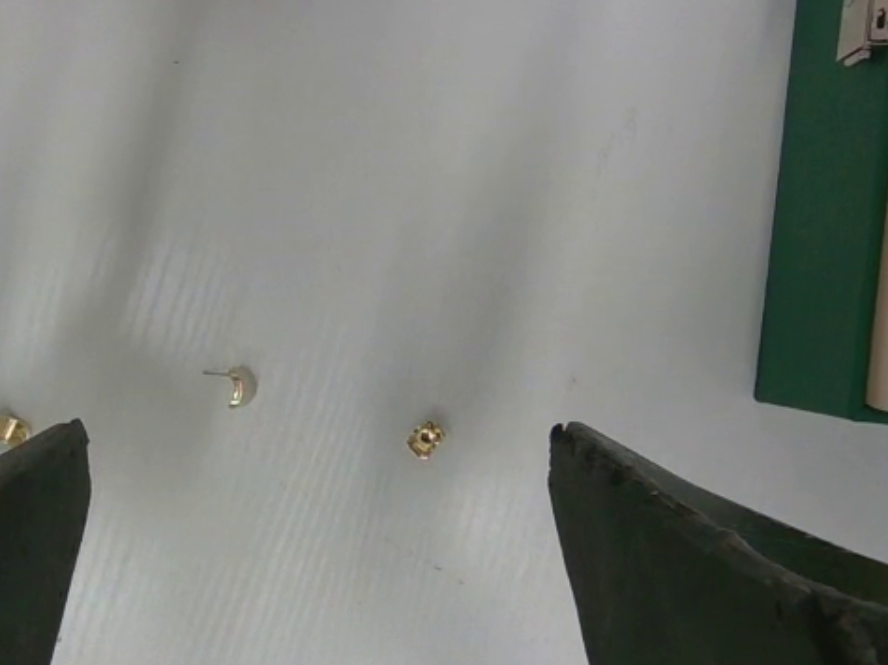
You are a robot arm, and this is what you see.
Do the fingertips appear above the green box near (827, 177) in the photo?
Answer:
No.
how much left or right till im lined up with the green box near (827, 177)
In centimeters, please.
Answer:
To line the gripper up with the green box near (827, 177), it needs to move 14.8 centimeters right.
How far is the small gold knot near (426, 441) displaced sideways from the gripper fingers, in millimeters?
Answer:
To be in line with the small gold knot near (426, 441), the fingertips should slide 36 millimeters right.
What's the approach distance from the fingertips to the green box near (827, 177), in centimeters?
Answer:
The forward offset of the green box near (827, 177) from the gripper's fingertips along the gripper's axis is 10.5 centimeters.
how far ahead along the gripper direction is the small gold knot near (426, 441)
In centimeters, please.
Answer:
The axial distance from the jaws to the small gold knot near (426, 441) is 6.8 centimeters.
